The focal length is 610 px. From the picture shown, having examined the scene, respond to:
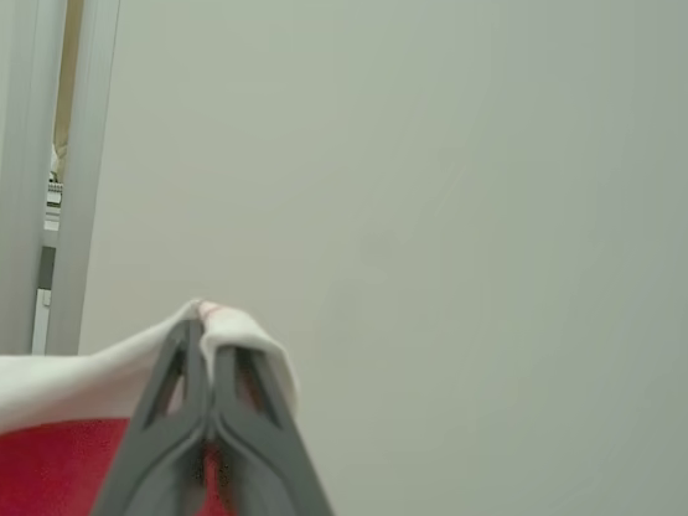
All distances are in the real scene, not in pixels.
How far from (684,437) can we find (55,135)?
561 millimetres

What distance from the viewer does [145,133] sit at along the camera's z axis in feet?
1.61

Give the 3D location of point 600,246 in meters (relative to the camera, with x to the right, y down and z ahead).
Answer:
(0.189, -0.008, 0.528)

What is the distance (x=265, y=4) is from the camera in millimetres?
498

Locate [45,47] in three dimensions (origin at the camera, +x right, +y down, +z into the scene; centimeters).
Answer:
(-25.0, -18.1, 48.7)

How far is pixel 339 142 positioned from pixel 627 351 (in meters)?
0.27

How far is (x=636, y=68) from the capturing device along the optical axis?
526mm

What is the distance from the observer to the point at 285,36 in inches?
19.72

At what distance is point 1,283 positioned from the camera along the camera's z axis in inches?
19.10

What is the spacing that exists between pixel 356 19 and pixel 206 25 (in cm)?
11.8

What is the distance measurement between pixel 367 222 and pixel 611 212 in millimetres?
181

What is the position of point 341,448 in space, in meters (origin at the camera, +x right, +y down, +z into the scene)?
(-0.002, 0.157, 0.514)

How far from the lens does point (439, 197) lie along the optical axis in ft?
1.69

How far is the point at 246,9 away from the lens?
497mm

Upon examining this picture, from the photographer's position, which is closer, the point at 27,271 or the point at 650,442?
the point at 27,271

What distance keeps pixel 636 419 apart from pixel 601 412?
0.087ft

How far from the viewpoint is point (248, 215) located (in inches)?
19.78

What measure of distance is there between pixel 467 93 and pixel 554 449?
0.941 ft

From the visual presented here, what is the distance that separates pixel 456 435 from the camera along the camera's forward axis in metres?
0.52
